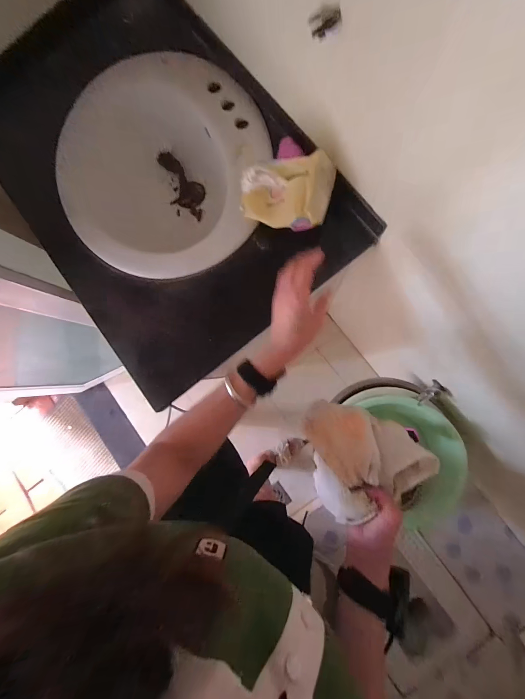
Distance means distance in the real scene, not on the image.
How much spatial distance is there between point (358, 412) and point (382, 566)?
18.7 cm

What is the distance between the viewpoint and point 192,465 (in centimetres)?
36.1

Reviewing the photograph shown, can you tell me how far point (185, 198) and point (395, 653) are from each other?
1.751m

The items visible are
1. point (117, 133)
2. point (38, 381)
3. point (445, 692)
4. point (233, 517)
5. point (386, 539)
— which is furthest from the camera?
point (38, 381)

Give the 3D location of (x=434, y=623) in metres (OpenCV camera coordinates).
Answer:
(0.669, 1.070, 1.138)

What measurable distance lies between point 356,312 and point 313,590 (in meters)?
0.915

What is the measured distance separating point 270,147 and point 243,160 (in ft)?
0.191

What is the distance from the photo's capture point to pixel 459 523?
1.113 metres

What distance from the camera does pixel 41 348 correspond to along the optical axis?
1436mm

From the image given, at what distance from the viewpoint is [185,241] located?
27.32 inches

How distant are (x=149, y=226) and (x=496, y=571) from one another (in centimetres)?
160.0

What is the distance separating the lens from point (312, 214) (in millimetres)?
477

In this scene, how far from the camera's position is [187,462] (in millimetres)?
354

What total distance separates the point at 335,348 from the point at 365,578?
0.981 metres

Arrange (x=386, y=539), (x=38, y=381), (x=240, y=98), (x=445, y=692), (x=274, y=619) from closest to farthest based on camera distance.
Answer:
(x=274, y=619) → (x=386, y=539) → (x=240, y=98) → (x=445, y=692) → (x=38, y=381)

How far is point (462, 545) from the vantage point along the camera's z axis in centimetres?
111.2

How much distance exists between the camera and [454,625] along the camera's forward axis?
3.636 ft

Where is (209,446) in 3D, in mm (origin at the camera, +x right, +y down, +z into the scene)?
(-69, 127, 382)

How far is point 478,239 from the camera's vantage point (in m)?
0.484

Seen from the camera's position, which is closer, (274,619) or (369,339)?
(274,619)

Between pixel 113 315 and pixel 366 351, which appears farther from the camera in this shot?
pixel 366 351

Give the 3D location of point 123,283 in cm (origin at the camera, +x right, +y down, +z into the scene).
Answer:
(-26.8, -12.6, 56.3)

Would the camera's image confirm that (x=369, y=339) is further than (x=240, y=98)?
Yes
